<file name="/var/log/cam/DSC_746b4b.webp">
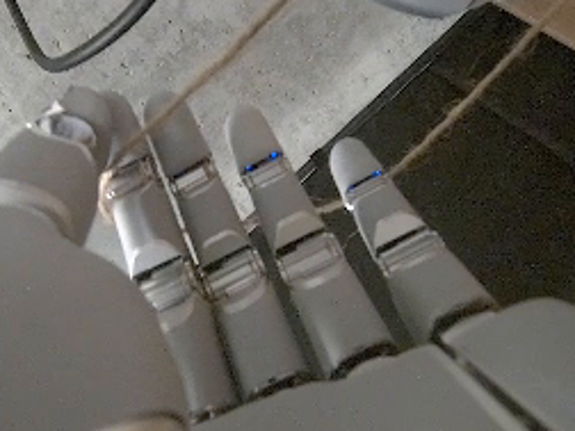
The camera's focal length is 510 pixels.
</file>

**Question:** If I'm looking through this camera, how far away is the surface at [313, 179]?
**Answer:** 92 cm

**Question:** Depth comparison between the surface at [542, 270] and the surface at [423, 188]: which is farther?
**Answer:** the surface at [423, 188]

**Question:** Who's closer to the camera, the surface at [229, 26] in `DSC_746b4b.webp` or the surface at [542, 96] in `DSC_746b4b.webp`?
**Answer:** the surface at [542, 96] in `DSC_746b4b.webp`

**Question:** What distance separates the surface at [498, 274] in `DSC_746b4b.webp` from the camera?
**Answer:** 60 cm

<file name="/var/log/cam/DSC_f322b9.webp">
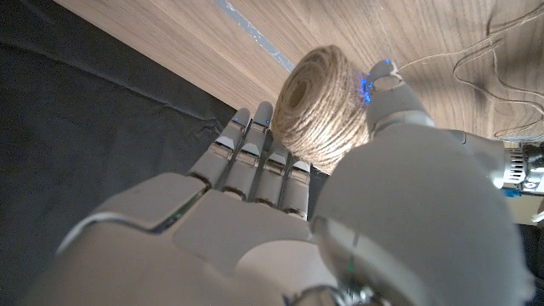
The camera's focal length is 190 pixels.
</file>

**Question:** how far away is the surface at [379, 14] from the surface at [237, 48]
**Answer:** 22 cm

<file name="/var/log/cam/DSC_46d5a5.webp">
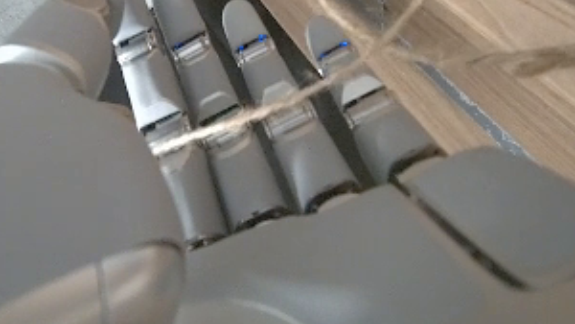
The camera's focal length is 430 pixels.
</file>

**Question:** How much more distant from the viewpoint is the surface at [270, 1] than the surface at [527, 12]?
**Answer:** 46 cm

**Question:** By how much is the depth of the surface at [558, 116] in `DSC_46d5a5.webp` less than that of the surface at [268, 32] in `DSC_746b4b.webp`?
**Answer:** 63 cm

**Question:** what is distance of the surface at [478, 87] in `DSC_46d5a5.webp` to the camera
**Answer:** 29 cm

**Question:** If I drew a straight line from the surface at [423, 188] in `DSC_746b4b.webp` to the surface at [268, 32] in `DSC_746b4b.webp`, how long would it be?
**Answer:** 35 cm

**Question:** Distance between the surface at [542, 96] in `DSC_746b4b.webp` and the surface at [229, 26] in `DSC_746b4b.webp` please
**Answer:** 46 cm

